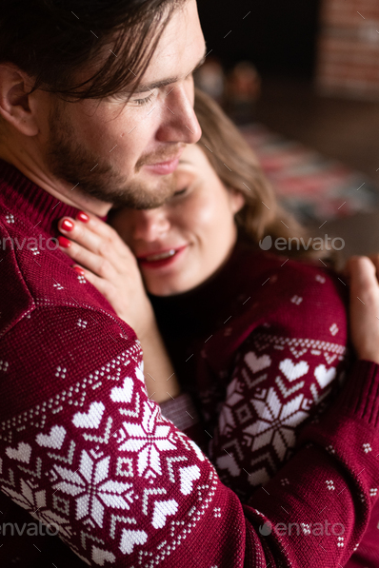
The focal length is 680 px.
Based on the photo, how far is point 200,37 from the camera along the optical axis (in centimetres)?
96

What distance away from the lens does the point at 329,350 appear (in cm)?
101

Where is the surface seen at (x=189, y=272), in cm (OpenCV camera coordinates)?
(0, -2, 121)

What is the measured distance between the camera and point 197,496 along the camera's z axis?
2.59 ft

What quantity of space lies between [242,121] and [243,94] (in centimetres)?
19

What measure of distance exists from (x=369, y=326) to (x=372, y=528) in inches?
11.8

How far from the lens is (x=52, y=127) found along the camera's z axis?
93 centimetres

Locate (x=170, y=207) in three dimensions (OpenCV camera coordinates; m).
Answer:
(-0.03, -0.14, 1.20)

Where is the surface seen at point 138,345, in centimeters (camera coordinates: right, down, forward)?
(-6, 8, 85)

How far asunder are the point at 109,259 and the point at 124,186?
0.39 ft

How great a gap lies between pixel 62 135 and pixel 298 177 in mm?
2722

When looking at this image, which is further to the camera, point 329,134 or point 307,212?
point 329,134

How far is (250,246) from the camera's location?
56.0 inches

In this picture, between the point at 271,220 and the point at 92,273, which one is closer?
the point at 92,273

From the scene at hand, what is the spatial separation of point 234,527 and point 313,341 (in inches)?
12.0

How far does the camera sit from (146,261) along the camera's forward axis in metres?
1.22

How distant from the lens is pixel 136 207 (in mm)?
1069

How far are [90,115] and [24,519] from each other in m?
0.55

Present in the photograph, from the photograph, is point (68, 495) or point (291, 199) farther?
point (291, 199)

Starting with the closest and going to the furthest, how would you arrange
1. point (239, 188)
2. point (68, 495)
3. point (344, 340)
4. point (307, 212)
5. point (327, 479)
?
point (68, 495) < point (327, 479) < point (344, 340) < point (239, 188) < point (307, 212)

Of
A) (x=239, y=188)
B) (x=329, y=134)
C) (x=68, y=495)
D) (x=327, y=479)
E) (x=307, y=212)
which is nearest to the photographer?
(x=68, y=495)

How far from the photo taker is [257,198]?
4.67 feet

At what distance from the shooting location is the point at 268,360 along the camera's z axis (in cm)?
99
